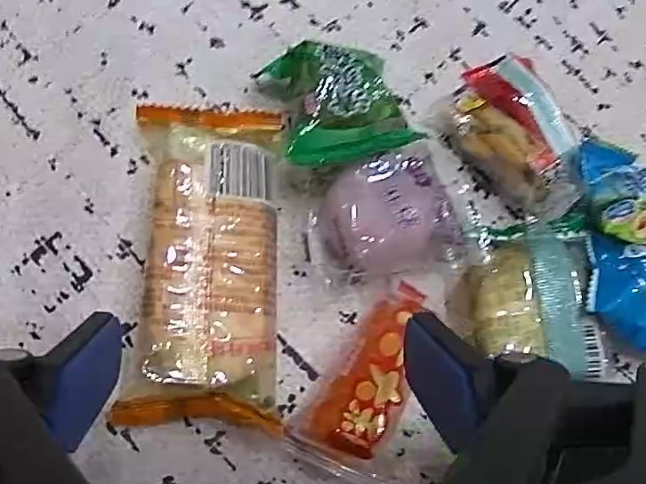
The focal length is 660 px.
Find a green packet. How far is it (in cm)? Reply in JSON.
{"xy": [347, 117], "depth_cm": 20.9}
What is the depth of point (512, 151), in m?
0.225
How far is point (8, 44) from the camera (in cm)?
23.8
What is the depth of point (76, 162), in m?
0.218
